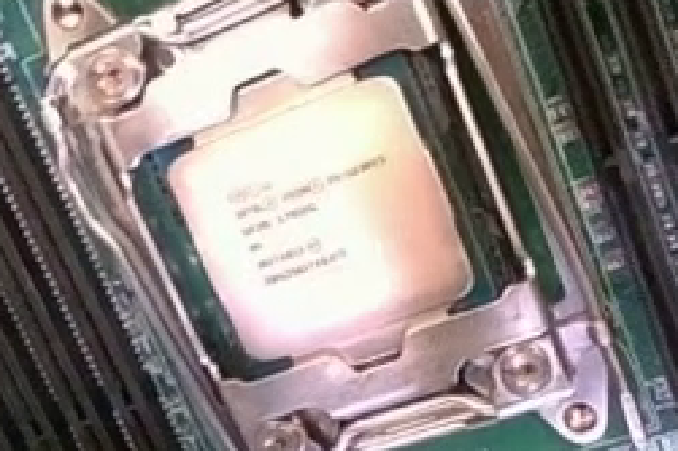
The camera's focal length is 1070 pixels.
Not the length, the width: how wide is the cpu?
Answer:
Something like 4.3 centimeters.
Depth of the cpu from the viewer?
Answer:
17.4 centimeters or so.
